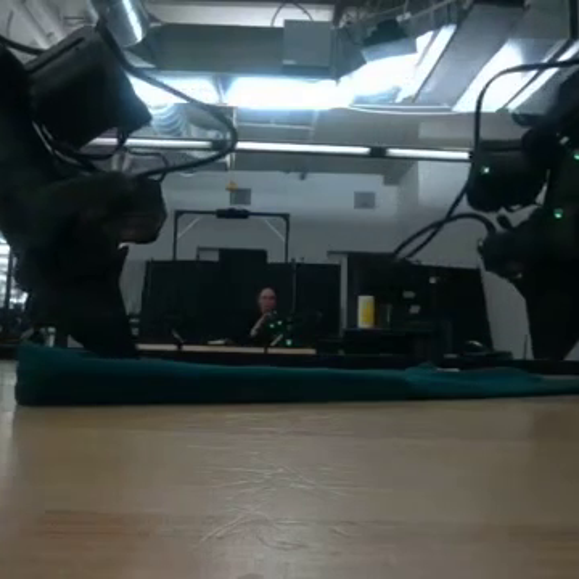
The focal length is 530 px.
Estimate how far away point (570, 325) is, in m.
0.505
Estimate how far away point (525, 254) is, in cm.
44.2
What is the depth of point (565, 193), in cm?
49.5
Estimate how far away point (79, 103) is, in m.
0.352
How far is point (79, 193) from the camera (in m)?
0.285
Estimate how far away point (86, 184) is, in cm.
28.8
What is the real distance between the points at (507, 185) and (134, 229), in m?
0.373
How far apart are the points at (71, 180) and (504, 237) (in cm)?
35.8
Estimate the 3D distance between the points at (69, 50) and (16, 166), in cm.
8.8
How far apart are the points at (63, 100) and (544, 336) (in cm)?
44.5
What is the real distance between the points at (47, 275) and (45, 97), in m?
0.118
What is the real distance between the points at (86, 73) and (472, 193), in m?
0.400
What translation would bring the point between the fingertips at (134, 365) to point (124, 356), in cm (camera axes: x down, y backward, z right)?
-0.7, 0.6, -0.5
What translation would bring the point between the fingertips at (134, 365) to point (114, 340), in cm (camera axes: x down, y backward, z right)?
-1.8, 0.9, -1.0
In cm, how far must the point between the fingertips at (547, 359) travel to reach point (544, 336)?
2.9
